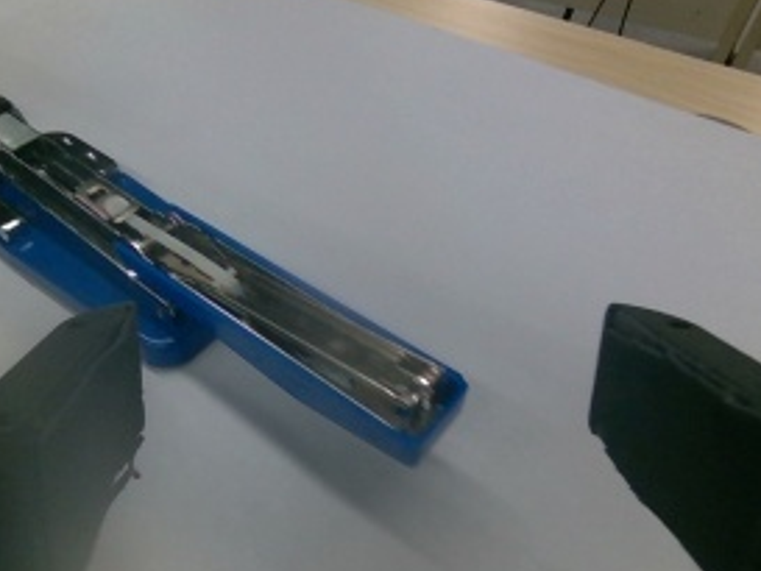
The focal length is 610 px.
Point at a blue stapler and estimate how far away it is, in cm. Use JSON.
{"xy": [104, 243], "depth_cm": 20.3}
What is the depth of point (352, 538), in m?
0.157
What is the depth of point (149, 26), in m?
0.364
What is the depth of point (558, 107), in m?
0.290
